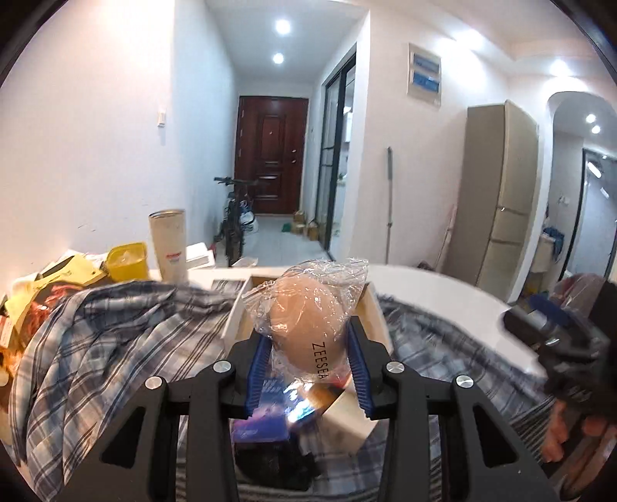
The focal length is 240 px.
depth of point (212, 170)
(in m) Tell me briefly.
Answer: Roughly 2.37 metres from the viewpoint.
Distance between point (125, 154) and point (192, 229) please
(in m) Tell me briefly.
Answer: Somewhere around 1.16 metres.
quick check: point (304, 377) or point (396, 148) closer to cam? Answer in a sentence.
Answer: Point (304, 377) is closest.
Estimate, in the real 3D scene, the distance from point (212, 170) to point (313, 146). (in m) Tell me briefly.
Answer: Estimated: 1.69 metres.
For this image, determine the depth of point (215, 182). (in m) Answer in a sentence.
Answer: I'd estimate 2.58 metres.
